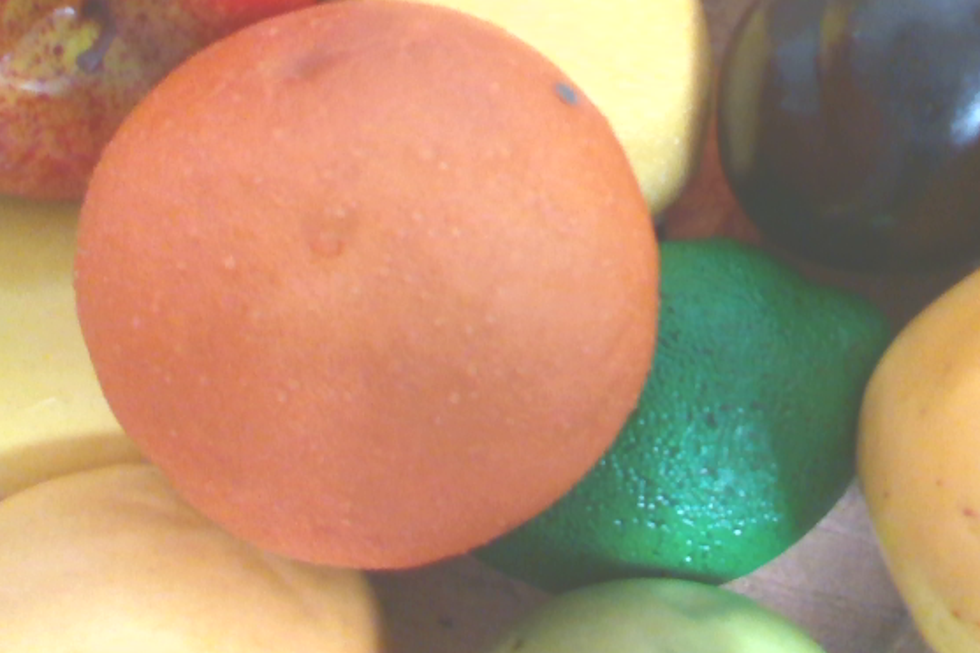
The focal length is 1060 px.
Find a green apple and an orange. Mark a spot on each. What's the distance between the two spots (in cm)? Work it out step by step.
Green apple: pixel (657, 643), depth ≈ 15.1 cm
Orange: pixel (366, 280), depth ≈ 11.5 cm
Offset across the image ≈ 6.3 cm
Depth offset = 15.1 − 11.5 = 3.6 cm
Total distance = √(offset across the image² + depth offset²) = √(6.3² + 3.6²) = 7.3 cm
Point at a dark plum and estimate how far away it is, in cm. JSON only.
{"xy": [912, 95], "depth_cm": 15.8}
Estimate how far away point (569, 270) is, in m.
0.12
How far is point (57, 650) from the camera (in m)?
0.14
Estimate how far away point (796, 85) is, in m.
0.17
